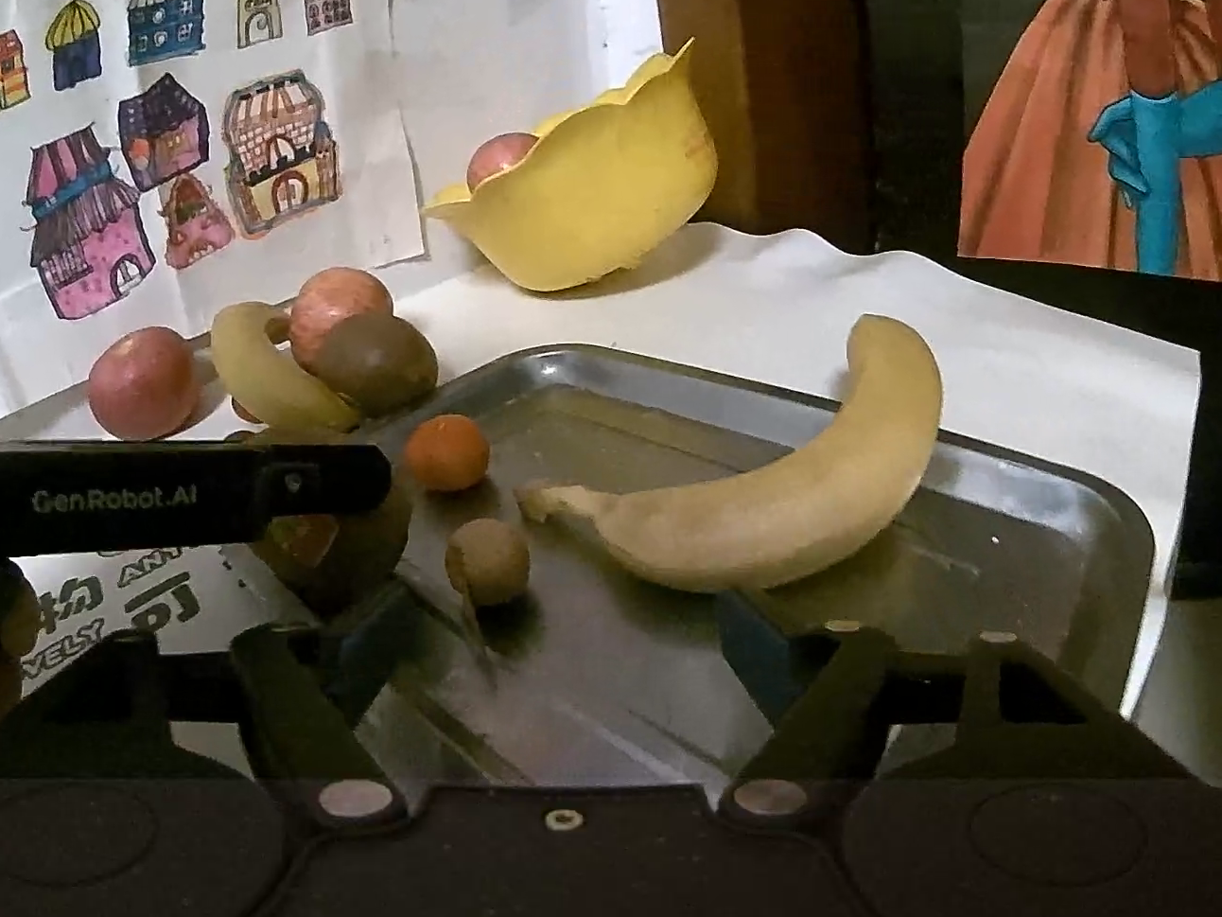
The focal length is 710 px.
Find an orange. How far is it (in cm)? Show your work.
Location: (448, 451)
Opposite edges: (402, 455), (490, 455)
Size in pixels = 490 - 402 = 88 px
True size ≈ 3.6 cm
Depth = focal length * true size / size in pixels = 710 * 3.6 / 88 = 29.0 cm
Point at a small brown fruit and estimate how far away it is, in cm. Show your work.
Location: (488, 560)
Opposite edges: (477, 518), (498, 605)
Size in pixels = sqrt((498 - 477)^2 + (605 - 518)^2) = 89 px
True size ≈ 2.7 cm
Depth = focal length * true size / size in pixels = 710 * 2.7 / 89 = 21.5 cm
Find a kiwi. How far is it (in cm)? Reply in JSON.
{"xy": [340, 568], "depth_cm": 20.3}
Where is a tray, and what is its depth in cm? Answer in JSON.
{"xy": [1058, 530], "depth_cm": 19.2}
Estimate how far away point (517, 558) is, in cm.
20.9
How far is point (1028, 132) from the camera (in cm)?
58.8
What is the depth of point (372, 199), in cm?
47.4
